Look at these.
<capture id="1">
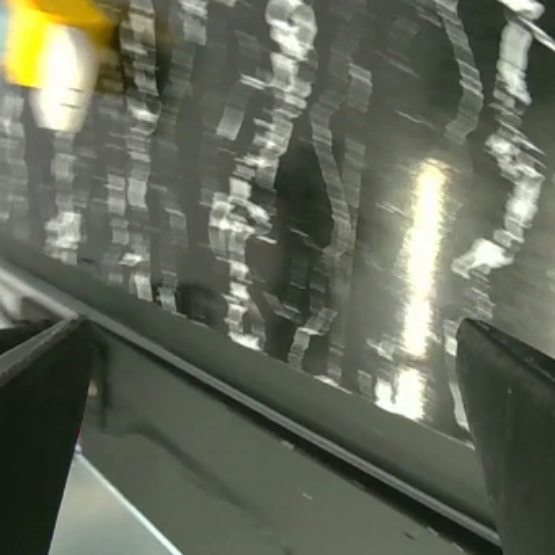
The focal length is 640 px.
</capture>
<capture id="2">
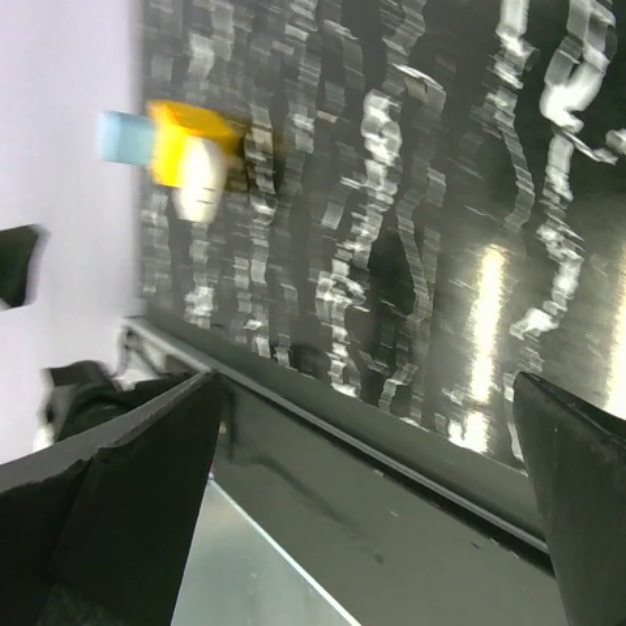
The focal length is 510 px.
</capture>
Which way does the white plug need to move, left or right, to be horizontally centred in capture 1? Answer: Right.
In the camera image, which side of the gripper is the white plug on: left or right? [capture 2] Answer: Left.
